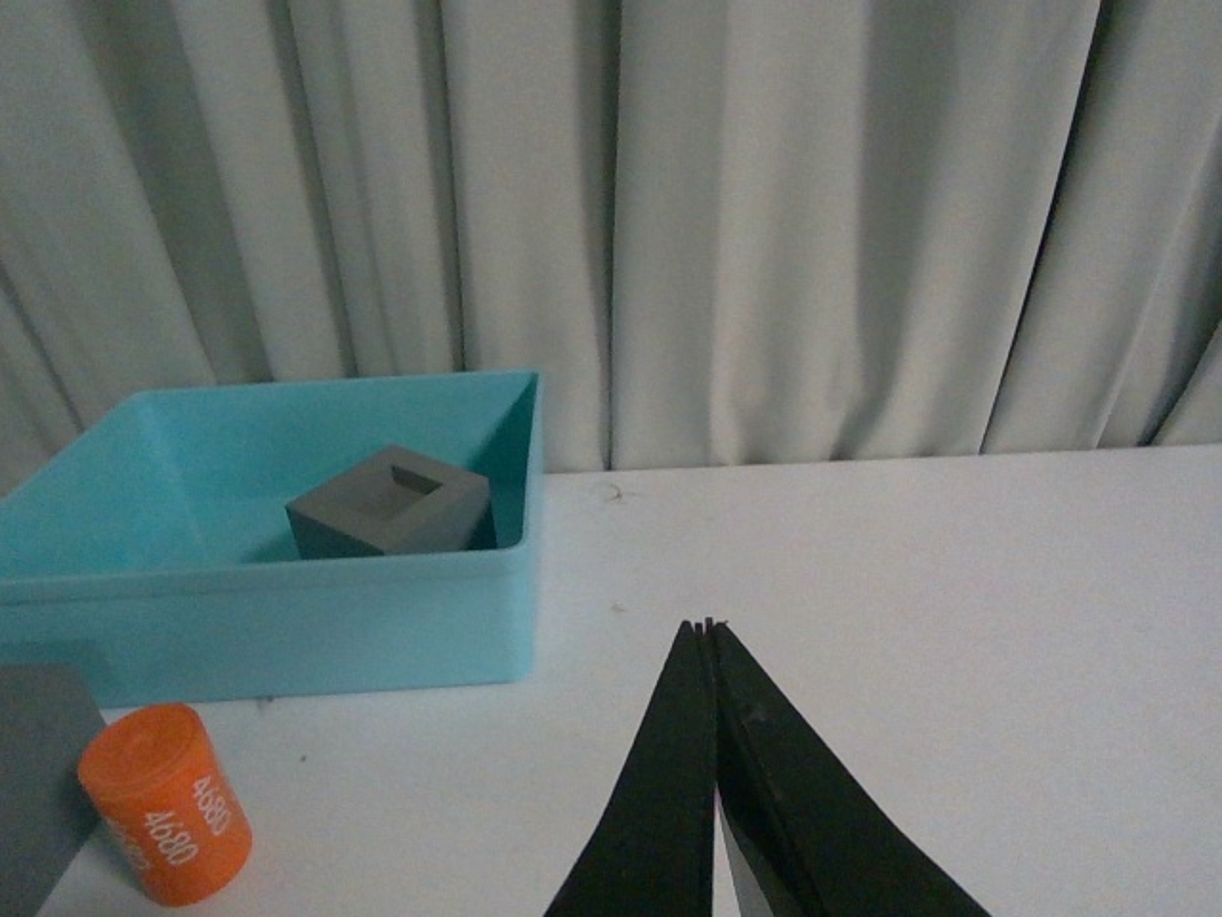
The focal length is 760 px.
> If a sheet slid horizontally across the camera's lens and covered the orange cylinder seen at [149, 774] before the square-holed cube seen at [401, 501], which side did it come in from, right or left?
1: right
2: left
2
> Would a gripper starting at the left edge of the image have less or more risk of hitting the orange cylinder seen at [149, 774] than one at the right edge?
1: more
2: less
1
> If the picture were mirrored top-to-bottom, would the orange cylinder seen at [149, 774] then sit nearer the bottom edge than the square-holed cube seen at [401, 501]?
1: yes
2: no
2
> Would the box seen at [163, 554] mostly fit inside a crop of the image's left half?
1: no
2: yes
2
